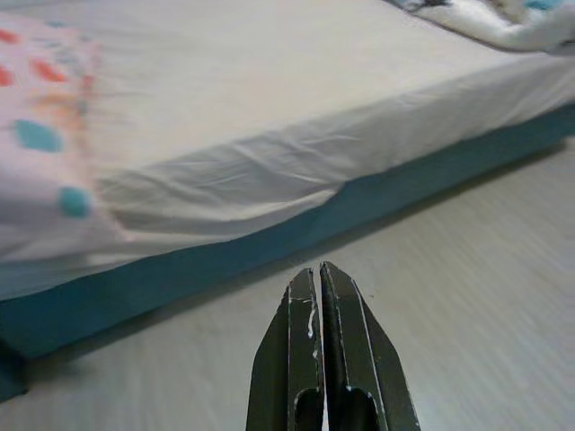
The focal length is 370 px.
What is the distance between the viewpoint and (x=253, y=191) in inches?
27.17

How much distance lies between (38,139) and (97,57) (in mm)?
468

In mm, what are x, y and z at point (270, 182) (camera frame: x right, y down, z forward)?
(-35, -61, 696)

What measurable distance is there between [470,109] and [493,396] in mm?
630

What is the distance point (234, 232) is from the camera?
724mm

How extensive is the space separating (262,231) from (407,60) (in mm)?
519

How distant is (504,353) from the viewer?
831mm

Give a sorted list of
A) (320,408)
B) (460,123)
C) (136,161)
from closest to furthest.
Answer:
(320,408) < (136,161) < (460,123)

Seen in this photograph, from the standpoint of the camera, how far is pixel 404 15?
3.506 ft

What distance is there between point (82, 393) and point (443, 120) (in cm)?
100.6

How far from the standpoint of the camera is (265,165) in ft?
2.18

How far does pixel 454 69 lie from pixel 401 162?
0.773 feet

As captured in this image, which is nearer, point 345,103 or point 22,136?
point 22,136

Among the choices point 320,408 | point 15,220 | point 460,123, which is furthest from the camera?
point 460,123

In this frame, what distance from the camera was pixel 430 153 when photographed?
90.7cm

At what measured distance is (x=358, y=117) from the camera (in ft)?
2.31

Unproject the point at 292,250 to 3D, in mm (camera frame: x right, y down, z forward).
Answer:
(7, 88, 917)

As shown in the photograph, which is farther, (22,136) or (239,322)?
(239,322)

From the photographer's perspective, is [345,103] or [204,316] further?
[204,316]

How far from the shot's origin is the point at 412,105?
0.75 meters

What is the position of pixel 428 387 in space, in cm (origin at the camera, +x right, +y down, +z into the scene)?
(29.7, 37.0, 77.6)

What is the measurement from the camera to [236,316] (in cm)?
90.7

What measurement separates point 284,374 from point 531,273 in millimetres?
1129
